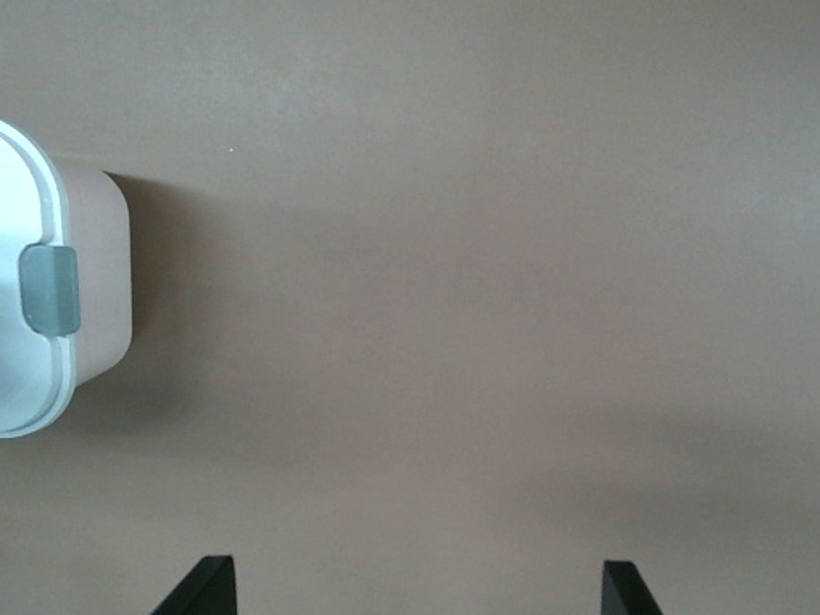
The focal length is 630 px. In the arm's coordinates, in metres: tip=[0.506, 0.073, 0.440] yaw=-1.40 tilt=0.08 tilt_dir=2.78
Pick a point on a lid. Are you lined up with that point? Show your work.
Lid: pixel (13, 290)
Where the gripper would land: (468, 328)
Offset right in the image ~ -0.320 m
Offset up in the image ~ 0.054 m
Image right, in the arm's axes = (cos(yaw), sin(yaw)) = (cos(-1.40), sin(-1.40)) = (0.170, -0.985)
Image up, in the arm's axes = (-sin(yaw), cos(yaw)) = (0.985, 0.170)
Move = offset right * image right + offset up * image up = -0.320 * (0.170, -0.985) + 0.054 * (0.985, 0.170) = (-0.001, 0.324) m
Target = tip + move = (0.506, 0.073) + (-0.001, 0.324) = (0.505, 0.397) m
Distance to move = sqrt((-0.001)**2 + 0.324**2) = 0.324 m
Lined up (within 0.02 m)? 0.324 >= 0.02, so no
